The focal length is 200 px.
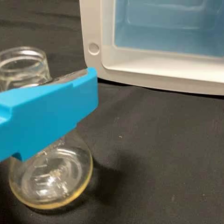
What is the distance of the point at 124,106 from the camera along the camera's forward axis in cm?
31.3

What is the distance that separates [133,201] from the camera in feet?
0.669

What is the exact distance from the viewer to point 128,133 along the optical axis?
0.271 meters

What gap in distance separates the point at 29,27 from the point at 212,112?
19.68 inches

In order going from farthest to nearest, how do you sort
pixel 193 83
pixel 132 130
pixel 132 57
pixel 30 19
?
pixel 30 19
pixel 132 57
pixel 193 83
pixel 132 130

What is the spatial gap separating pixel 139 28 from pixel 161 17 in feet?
0.171

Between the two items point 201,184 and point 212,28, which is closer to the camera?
point 201,184

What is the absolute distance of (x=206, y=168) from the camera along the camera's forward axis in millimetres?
233

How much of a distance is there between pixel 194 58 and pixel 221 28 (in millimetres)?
110

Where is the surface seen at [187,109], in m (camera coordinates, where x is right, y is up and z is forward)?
(0.114, 0.004, 0.308)

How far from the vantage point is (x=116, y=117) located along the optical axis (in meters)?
0.295

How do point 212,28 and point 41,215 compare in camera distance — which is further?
point 212,28

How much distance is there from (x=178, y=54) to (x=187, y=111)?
0.124 m

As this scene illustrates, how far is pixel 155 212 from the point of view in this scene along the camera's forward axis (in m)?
0.197

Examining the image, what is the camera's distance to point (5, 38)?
498 mm

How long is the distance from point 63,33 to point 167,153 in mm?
417

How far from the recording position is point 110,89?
1.135ft

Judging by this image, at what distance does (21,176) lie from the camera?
196mm

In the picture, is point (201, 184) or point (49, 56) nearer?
point (201, 184)

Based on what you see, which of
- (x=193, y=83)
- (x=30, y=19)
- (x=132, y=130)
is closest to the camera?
(x=132, y=130)

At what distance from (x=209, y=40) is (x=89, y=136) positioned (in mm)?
325

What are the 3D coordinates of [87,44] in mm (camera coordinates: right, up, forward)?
(-38, 105, 317)

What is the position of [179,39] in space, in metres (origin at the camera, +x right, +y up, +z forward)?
(0.137, 0.147, 0.419)
